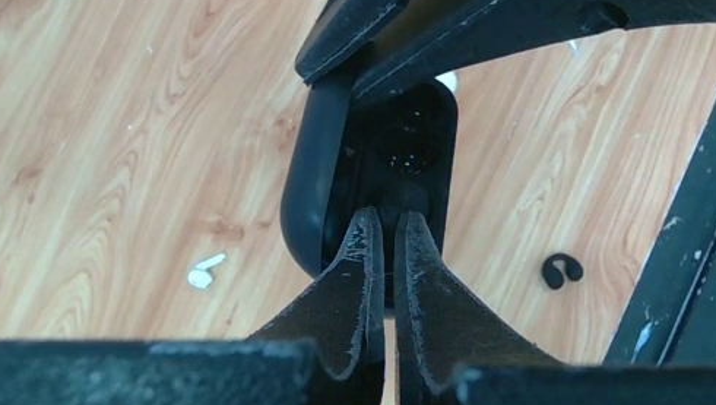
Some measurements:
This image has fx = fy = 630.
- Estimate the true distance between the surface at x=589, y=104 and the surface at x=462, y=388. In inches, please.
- distance from the surface at x=589, y=104 to the surface at x=462, y=388 is roughly 16.9 inches
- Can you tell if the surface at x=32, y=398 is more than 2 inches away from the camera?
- Nope
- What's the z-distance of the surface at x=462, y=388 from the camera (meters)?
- The distance from the camera to the surface at x=462, y=388 is 0.038 meters.
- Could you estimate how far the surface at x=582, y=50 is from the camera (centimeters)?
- The camera is separated from the surface at x=582, y=50 by 43.1 centimeters.
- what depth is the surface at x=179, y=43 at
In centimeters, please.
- In camera coordinates, the surface at x=179, y=43 has a depth of 50.6 centimeters.
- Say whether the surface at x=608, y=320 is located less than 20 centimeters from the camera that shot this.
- Nope
